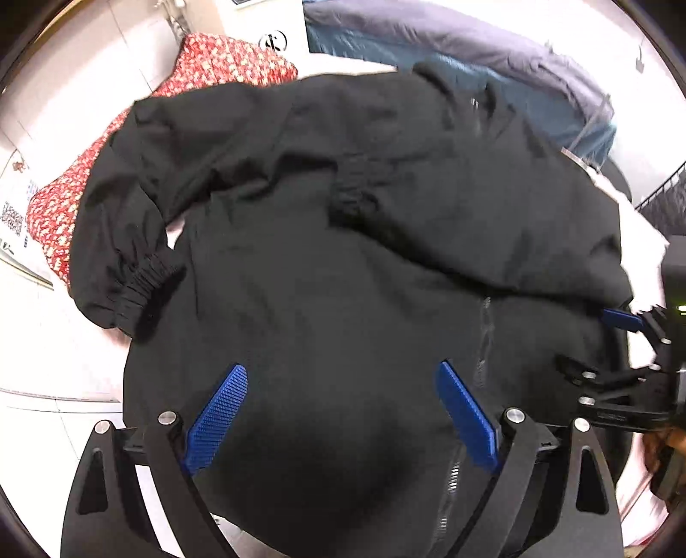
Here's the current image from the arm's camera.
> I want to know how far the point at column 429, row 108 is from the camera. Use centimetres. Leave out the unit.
26.5
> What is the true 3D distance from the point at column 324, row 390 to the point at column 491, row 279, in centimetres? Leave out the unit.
17.1
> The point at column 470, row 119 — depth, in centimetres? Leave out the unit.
25.2
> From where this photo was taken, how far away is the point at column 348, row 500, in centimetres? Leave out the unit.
15.9
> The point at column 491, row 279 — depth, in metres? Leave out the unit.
0.205
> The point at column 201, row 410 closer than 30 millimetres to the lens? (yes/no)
No.
